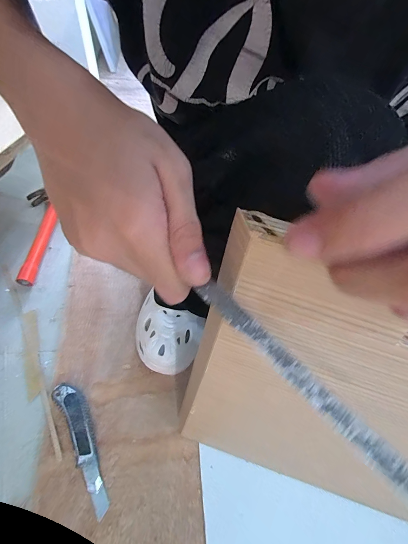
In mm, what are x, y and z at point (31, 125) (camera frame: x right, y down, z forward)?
(-101, -86, 159)

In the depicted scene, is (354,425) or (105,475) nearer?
(354,425)

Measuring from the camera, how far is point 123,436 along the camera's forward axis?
393 millimetres

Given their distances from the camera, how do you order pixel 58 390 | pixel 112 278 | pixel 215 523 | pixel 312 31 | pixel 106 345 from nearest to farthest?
pixel 312 31
pixel 215 523
pixel 58 390
pixel 106 345
pixel 112 278

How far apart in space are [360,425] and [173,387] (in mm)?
373

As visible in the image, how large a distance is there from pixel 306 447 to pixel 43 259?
596 mm

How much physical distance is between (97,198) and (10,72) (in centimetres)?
12.3

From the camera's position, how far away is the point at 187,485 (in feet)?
1.22

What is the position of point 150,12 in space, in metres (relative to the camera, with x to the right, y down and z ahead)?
(-0.033, -0.161, 0.167)

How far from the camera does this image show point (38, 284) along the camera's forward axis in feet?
1.79

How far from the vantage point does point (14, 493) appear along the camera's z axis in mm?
360

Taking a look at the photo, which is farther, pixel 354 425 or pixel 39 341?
pixel 39 341

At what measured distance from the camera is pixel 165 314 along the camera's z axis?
0.45 meters

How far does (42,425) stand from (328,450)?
1.364ft

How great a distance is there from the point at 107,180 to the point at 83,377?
40.5 centimetres

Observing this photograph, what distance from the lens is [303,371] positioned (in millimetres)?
116

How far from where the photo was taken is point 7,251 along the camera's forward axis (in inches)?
22.69

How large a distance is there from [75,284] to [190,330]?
254 millimetres

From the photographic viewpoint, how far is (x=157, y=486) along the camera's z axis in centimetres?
36.8

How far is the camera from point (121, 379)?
1.443 ft

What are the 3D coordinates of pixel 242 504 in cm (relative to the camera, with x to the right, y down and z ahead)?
(5.1, 31.4, 36.4)

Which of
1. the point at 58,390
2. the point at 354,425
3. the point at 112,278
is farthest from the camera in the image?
the point at 112,278

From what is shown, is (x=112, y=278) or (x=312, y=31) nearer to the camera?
(x=312, y=31)
